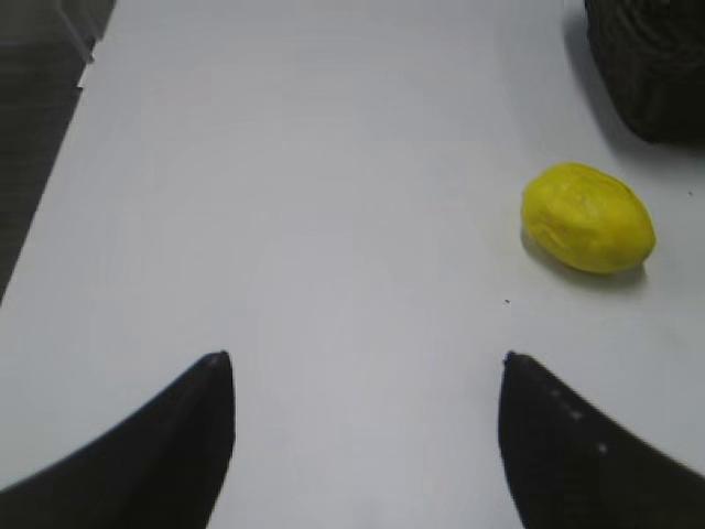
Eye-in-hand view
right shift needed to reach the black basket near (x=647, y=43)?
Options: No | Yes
Yes
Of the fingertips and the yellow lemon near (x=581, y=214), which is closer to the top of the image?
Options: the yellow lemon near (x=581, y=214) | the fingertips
the yellow lemon near (x=581, y=214)
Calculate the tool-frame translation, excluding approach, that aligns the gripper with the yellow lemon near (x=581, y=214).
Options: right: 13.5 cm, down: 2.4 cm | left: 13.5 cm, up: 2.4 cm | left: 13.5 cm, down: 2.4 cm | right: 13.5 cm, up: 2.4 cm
right: 13.5 cm, down: 2.4 cm
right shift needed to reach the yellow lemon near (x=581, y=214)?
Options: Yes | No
Yes
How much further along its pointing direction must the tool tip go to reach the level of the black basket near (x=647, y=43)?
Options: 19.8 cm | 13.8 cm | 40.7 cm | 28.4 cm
28.4 cm
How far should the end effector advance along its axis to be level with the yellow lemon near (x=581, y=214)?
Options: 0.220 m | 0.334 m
0.220 m
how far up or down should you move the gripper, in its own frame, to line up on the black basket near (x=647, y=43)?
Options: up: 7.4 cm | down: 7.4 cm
up: 7.4 cm
